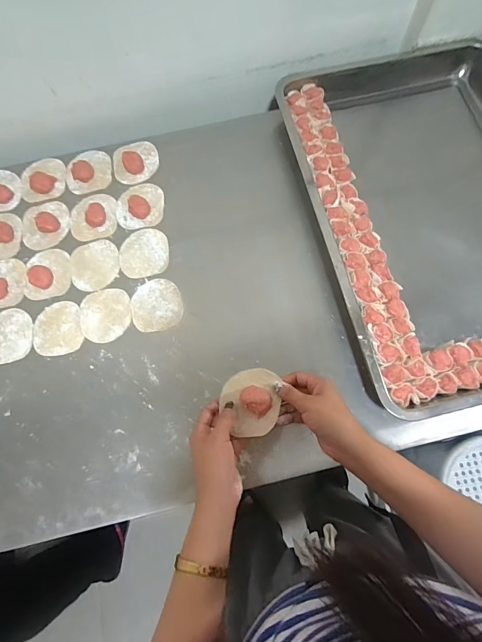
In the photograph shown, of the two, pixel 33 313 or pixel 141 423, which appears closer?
pixel 141 423

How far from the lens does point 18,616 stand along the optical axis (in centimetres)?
78.1

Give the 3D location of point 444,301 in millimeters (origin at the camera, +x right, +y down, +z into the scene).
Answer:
(316, -30, 558)

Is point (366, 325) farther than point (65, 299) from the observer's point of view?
No

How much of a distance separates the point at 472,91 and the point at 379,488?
71.5 centimetres

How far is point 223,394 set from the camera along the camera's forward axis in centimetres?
46.8

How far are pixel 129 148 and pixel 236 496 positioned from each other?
58.7cm

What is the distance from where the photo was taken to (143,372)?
20.70 inches

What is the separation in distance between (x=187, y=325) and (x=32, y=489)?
11.88 inches

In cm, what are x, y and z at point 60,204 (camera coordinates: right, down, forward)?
(-30.7, -19.9, 61.3)

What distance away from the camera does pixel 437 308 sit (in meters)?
0.553

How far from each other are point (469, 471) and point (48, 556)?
100.1 cm

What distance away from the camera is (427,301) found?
1.833 feet

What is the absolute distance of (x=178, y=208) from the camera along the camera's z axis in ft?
1.993

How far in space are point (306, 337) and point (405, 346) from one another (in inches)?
5.32

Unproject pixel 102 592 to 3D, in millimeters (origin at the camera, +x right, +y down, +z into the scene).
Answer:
(-430, 845, 1122)

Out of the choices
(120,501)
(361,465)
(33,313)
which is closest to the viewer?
(361,465)

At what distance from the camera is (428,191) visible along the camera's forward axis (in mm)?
642

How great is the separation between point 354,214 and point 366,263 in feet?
0.283

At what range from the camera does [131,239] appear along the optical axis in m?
0.591

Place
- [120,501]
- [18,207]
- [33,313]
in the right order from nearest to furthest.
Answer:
[120,501], [33,313], [18,207]

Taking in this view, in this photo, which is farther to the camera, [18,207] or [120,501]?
[18,207]

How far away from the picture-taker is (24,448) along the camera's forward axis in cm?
50.0
